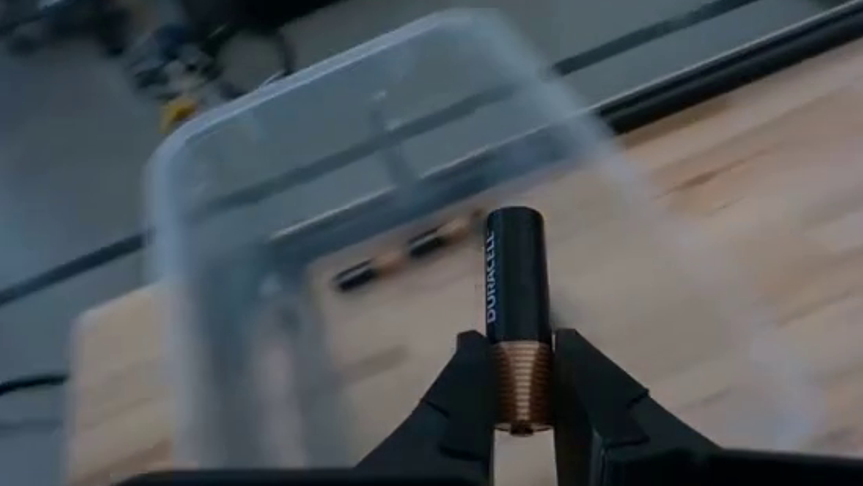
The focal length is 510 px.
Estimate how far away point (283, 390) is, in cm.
32.6
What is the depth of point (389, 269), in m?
0.364
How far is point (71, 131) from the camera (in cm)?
204.2
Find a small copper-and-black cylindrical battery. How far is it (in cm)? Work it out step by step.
Location: (517, 304)
Edge pixels: (509, 207), (528, 435)
Apparent size = sqrt((528 - 509)**2 + (435 - 207)**2) = 229 px
Actual size ~ 4.6 cm
Depth = focal length * actual size / apparent size = 510 * 4.6 / 229 = 10.2 cm
